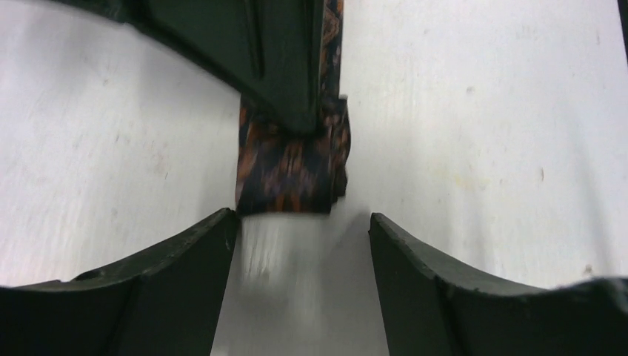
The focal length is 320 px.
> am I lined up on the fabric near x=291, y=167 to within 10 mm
no
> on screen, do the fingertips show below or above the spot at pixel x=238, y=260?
above
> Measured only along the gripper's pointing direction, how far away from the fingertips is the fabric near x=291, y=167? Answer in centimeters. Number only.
1.1
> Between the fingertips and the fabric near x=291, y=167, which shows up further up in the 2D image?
the fabric near x=291, y=167
